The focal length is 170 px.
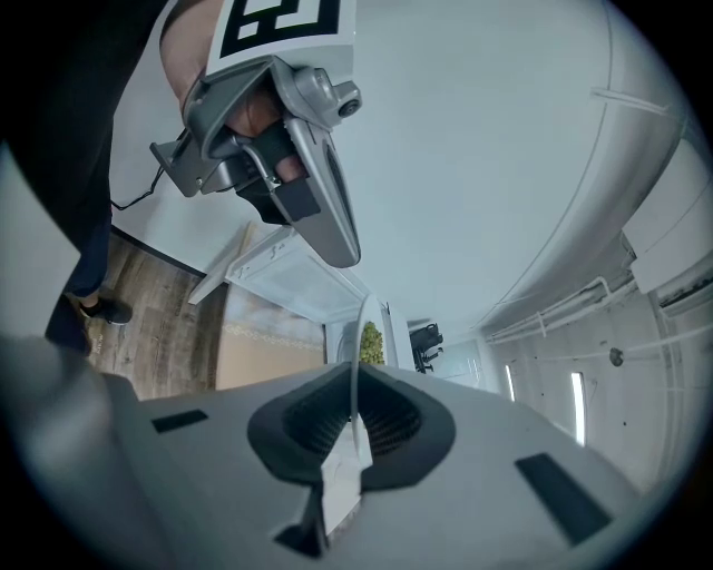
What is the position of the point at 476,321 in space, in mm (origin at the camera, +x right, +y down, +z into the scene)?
(2425, 784, 2977)

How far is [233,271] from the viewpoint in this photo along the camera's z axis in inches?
11.87

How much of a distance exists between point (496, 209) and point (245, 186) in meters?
0.905

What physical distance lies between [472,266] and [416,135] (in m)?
0.982

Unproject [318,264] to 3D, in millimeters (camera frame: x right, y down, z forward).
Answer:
(-72, -34, 302)

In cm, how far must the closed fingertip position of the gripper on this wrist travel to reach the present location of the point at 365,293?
29.0

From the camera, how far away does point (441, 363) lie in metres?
4.636

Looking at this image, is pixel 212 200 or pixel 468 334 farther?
pixel 468 334

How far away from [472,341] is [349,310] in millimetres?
5687

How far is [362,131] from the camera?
35.7 cm

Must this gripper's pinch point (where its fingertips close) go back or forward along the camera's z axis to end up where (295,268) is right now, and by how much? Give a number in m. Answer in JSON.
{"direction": "forward", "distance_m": 0.205}

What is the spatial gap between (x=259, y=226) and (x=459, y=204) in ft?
2.392

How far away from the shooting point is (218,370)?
247 mm

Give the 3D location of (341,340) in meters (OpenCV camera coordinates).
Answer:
(-0.058, 0.207, 0.587)

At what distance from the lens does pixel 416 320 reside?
7.162 ft

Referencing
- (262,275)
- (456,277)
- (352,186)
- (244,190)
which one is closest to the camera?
(244,190)

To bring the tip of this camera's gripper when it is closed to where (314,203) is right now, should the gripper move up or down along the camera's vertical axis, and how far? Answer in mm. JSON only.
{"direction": "up", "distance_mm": 99}

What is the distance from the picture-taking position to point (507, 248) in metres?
0.869

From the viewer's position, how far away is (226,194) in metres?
0.430

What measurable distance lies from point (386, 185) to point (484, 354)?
5799 mm

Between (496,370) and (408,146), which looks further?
(496,370)

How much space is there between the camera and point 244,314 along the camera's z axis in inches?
13.16

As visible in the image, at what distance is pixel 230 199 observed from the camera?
0.451 m

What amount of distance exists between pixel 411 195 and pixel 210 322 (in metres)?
1.200

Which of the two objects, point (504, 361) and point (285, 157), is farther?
point (504, 361)

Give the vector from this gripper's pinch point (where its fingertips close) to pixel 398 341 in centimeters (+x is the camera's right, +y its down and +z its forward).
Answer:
(13.0, 12.3, 37.8)

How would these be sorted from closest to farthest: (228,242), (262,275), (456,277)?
(262,275) → (228,242) → (456,277)
